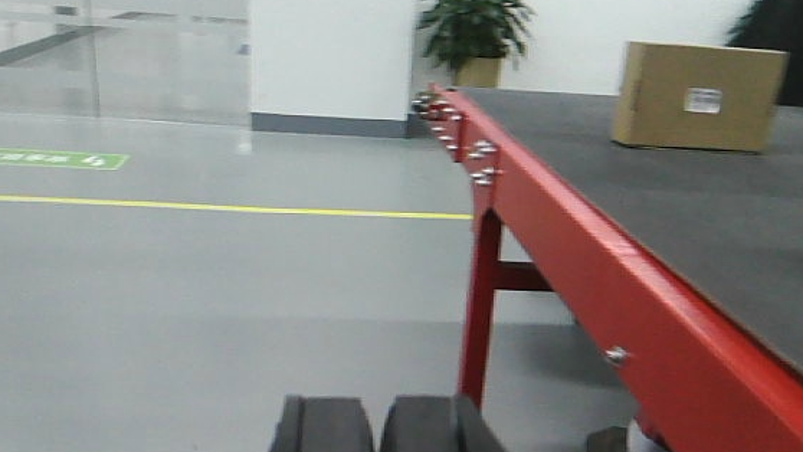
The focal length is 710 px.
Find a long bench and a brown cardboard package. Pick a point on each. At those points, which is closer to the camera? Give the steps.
Long bench: at (593, 271), depth ≈ 71.2 cm
Brown cardboard package: at (697, 94), depth ≈ 99.5 cm
Compare the depths: 71.2 < 99.5
Closer to the camera: long bench
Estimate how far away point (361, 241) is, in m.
2.704
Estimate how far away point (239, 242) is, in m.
2.603
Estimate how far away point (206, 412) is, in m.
1.637
